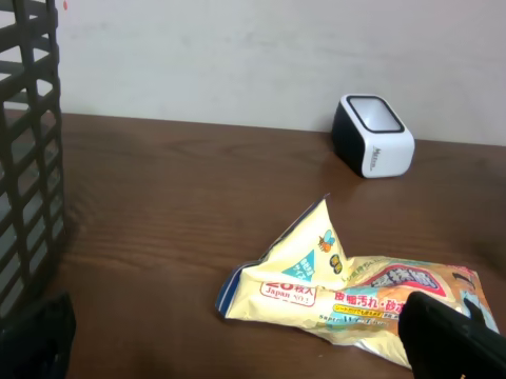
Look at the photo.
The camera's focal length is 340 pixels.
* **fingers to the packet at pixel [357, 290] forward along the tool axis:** 121mm
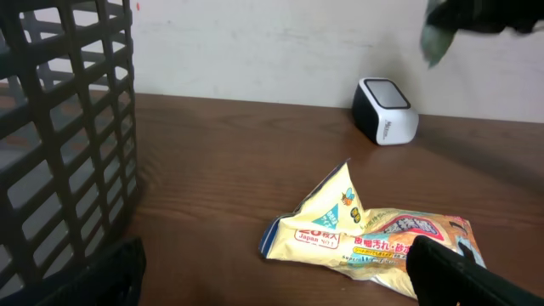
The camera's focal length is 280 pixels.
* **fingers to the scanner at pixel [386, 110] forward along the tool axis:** 391mm
